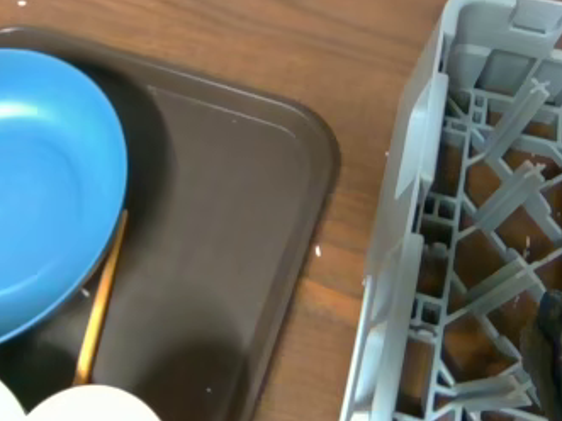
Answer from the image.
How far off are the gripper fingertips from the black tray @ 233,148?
The gap is 30 centimeters.
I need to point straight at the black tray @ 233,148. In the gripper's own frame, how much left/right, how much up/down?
Move 1 centimeter left and 9 centimeters down.
